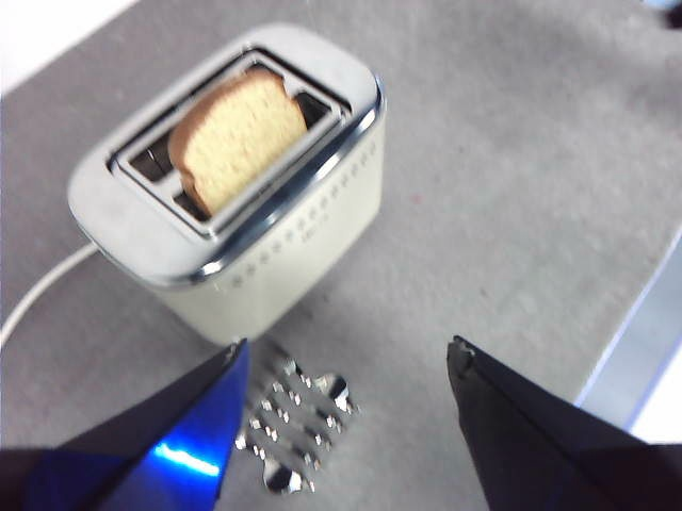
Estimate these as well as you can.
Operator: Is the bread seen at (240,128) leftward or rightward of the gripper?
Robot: The bread seen at (240,128)? left.
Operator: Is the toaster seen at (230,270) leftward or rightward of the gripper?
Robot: The toaster seen at (230,270)? left.
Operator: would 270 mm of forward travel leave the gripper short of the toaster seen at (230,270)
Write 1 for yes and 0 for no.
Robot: 0
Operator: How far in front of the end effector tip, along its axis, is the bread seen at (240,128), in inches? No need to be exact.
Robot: I'd say 10 in.
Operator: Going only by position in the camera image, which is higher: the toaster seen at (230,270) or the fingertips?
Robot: The toaster seen at (230,270) is higher in the camera image.
